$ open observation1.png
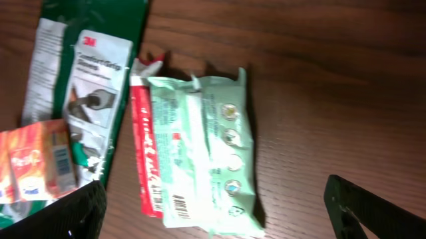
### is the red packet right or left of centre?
left

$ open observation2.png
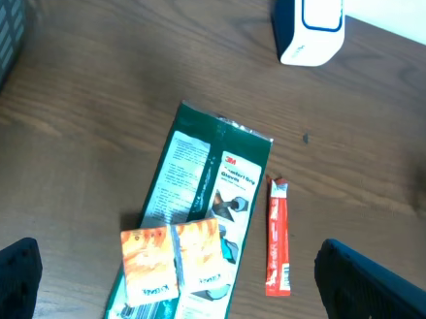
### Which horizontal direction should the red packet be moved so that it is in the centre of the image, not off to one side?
left

